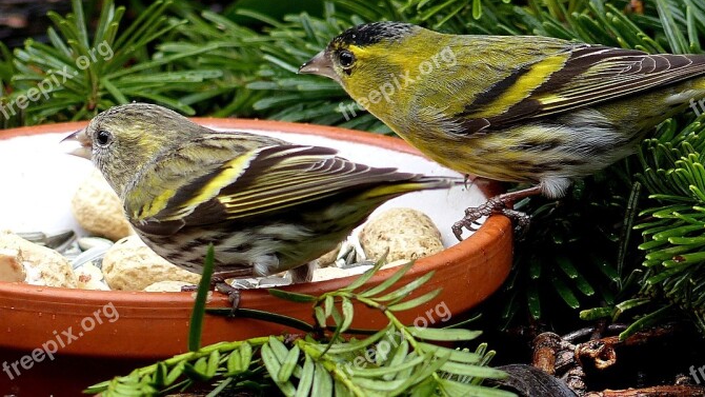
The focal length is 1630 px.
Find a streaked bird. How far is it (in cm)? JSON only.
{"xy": [233, 192], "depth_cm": 34.8}
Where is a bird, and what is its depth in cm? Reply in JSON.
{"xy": [518, 101], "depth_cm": 40.5}
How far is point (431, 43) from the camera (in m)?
0.430
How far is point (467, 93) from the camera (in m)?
0.415
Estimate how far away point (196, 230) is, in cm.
34.8
